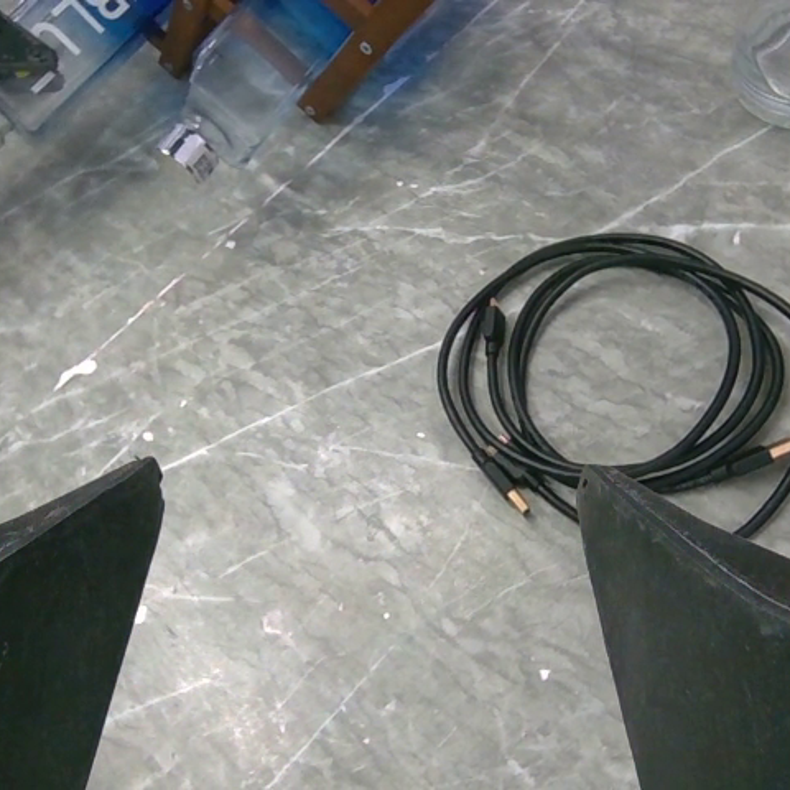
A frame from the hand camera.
<question>How far ahead along the tool axis is the bottle at column 280, row 37 from the TCP? In inches, please.</question>
<answer>14.3 in</answer>
<question>Sideways, where's the bottle at column 280, row 37 compared to the fingertips? In inches, please.</question>
<answer>Left by 2.5 in</answer>
